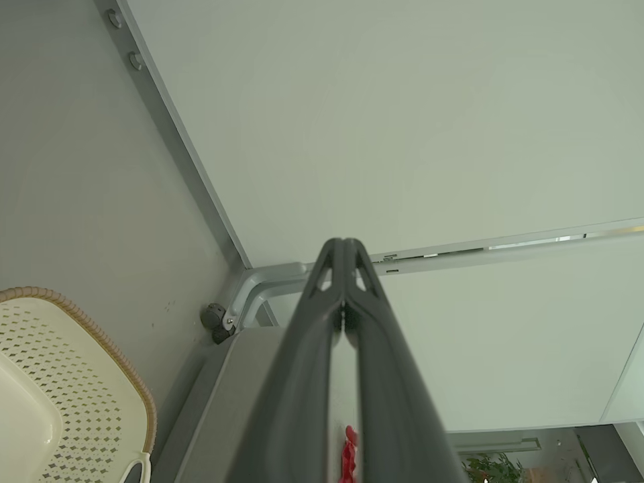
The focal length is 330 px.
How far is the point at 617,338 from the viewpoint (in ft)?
3.221

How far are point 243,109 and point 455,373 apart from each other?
3.568ft

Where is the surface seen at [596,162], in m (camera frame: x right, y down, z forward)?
(0.599, -0.172, 0.678)

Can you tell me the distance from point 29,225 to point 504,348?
4.053 feet

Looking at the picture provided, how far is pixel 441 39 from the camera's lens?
0.586 metres

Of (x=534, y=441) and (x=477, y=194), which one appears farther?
(x=534, y=441)

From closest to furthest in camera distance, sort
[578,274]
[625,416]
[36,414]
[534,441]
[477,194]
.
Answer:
[36,414], [477,194], [578,274], [625,416], [534,441]

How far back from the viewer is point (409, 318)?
1.013 meters

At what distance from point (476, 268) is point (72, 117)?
0.958 metres

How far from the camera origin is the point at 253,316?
3.148ft

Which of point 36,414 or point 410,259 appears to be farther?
point 410,259

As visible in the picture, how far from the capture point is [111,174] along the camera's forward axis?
63.2 centimetres

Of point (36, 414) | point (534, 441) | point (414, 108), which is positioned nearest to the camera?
point (36, 414)

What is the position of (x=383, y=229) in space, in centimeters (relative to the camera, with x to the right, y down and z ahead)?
(15.9, -3.2, 84.5)

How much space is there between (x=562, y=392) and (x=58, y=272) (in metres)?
1.530

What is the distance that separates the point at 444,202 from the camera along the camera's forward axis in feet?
2.561

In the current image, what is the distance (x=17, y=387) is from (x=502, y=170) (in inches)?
36.51

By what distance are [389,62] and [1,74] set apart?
62.7 centimetres

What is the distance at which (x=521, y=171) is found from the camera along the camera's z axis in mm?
713

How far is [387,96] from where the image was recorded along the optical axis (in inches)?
25.89

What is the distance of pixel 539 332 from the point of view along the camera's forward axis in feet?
3.274

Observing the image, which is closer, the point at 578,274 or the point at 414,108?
the point at 414,108

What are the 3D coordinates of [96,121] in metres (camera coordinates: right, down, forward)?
(-0.421, -0.226, 0.612)
